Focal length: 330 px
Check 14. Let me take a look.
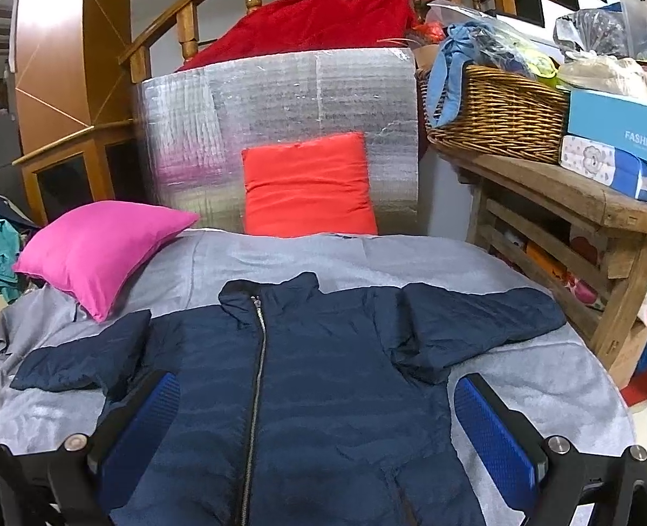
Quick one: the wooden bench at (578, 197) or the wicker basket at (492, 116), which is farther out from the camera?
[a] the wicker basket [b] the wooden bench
[a]
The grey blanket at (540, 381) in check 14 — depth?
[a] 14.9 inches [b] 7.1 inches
[a]
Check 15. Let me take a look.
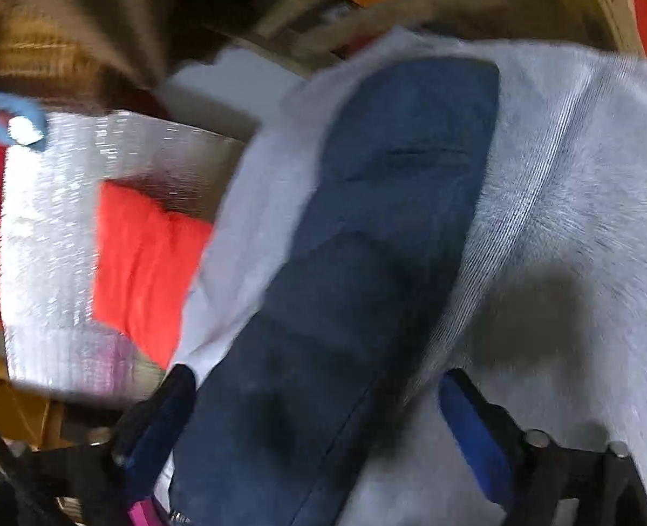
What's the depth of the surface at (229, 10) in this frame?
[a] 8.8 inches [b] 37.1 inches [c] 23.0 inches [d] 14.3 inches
[c]
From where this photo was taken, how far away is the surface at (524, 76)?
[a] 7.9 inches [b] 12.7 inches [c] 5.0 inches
[c]
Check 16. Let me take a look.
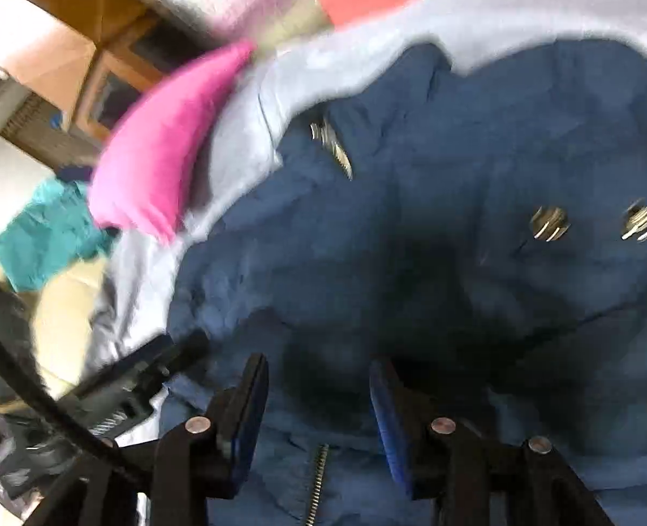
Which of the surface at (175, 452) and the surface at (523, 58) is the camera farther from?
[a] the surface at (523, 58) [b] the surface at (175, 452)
[a]
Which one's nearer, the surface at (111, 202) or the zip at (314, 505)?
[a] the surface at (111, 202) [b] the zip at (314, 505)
[b]
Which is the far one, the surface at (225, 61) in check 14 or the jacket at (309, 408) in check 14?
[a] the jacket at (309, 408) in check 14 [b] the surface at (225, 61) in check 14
[b]
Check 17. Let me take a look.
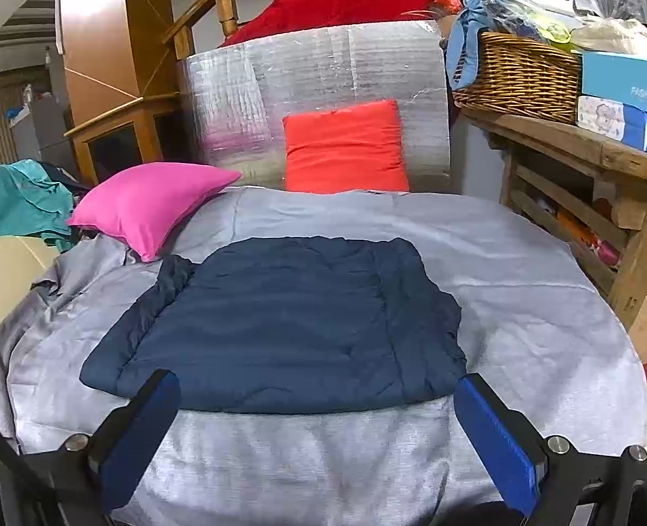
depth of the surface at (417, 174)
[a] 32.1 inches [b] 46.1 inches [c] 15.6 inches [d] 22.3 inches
[b]
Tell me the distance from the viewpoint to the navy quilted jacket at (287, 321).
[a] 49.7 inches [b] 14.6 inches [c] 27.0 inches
[b]
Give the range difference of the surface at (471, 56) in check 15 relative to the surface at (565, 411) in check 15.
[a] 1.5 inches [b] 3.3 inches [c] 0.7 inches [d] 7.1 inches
[b]
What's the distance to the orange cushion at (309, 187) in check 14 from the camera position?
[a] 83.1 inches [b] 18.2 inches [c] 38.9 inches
[c]
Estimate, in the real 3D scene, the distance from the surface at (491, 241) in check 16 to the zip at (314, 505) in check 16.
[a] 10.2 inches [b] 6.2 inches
[b]
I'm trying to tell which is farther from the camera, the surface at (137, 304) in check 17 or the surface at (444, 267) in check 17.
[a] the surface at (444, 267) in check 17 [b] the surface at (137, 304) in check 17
[a]
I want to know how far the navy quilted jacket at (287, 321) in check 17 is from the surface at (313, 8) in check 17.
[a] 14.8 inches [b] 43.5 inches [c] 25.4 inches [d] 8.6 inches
[b]
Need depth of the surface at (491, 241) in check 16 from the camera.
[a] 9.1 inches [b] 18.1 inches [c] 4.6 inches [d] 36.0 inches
[c]
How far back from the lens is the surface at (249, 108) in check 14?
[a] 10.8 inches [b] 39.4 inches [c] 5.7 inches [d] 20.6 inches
[b]
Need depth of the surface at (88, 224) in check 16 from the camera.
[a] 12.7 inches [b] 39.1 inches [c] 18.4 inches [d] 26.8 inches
[d]
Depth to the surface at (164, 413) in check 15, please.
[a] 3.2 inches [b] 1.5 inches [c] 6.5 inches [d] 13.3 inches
[a]
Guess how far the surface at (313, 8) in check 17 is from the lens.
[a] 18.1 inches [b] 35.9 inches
[b]
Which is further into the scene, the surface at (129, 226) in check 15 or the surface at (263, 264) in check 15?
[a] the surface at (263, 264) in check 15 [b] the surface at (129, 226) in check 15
[b]
